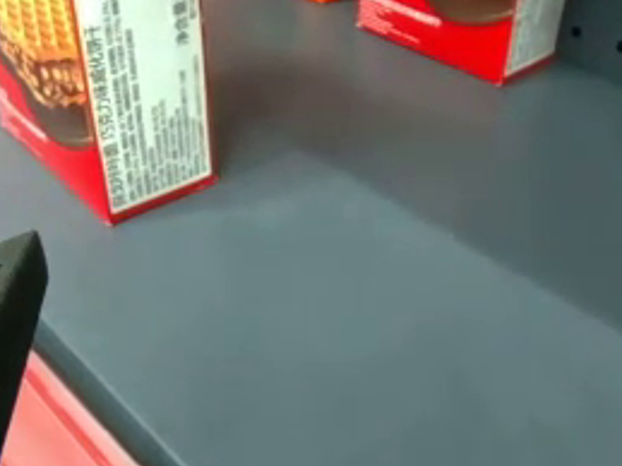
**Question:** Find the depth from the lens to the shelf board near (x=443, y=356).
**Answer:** The shelf board near (x=443, y=356) sits about 0.239 m away.

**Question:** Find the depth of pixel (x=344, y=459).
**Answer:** Pixel (x=344, y=459) sits about 0.208 m away.

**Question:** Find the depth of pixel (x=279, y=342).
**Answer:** Pixel (x=279, y=342) sits about 0.243 m away.

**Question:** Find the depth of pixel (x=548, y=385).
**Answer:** Pixel (x=548, y=385) sits about 0.230 m away.

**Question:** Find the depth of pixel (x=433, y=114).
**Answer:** Pixel (x=433, y=114) sits about 0.365 m away.

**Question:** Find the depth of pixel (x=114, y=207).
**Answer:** Pixel (x=114, y=207) sits about 0.291 m away.

